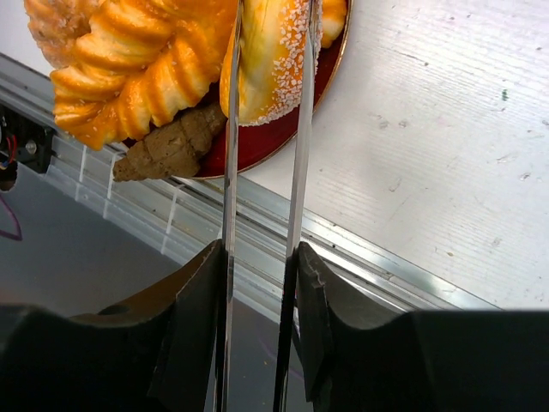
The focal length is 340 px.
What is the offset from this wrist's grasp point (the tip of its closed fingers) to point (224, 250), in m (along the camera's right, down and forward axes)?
(-0.015, 0.000, -0.010)

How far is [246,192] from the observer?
14.20 inches

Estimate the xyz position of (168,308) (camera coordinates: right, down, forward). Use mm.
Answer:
(-24, 22, 74)

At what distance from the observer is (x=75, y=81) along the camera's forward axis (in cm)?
27.8

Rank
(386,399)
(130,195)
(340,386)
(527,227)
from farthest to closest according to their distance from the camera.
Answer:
(130,195) → (527,227) → (340,386) → (386,399)

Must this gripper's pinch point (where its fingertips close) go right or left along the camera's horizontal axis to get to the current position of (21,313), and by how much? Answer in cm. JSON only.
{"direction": "left", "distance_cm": 2.0}

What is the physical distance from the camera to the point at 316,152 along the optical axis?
31.6cm

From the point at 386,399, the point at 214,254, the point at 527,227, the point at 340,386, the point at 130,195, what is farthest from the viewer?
the point at 130,195

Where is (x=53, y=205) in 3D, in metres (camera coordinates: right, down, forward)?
(-0.322, -0.008, 0.484)

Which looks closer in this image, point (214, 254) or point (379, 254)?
point (214, 254)

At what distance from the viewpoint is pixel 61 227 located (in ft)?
1.600

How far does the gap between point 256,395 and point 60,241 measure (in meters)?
0.359

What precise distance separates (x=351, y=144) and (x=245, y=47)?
170mm

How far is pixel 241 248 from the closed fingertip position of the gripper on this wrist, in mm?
232

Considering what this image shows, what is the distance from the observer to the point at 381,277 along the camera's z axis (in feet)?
1.063

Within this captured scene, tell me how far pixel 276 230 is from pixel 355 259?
0.086 m

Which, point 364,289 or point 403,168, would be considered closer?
point 403,168

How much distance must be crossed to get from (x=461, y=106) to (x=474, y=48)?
1.64 inches

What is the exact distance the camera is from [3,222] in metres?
0.540

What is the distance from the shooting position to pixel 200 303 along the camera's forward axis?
0.318 feet

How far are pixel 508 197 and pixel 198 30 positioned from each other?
26.9 centimetres

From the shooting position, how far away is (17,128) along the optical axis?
1.533 ft

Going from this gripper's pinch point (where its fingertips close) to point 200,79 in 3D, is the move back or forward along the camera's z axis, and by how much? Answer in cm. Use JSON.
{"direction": "forward", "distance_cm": 12.0}

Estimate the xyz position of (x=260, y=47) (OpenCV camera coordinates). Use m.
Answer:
(-0.007, -0.074, 0.151)

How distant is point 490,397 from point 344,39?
0.281 metres

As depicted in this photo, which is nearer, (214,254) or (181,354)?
(181,354)

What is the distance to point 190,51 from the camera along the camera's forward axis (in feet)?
0.837
